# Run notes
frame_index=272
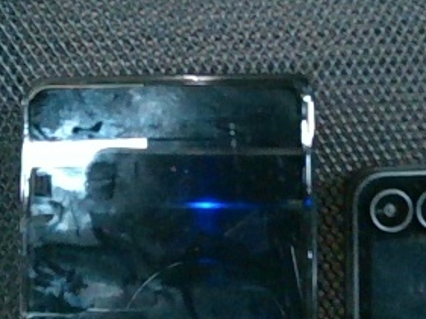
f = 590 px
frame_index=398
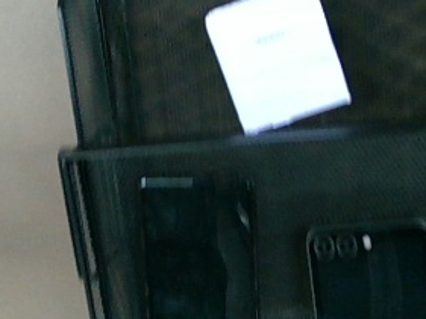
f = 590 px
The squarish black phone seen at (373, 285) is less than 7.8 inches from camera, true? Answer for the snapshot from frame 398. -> no
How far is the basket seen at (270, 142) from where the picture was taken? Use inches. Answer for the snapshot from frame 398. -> 13.0
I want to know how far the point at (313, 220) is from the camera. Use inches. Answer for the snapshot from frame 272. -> 5.8
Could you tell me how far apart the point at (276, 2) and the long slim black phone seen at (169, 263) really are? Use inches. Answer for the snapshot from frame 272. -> 6.5
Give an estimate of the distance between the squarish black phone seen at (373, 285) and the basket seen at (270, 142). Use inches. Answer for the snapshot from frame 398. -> 4.2
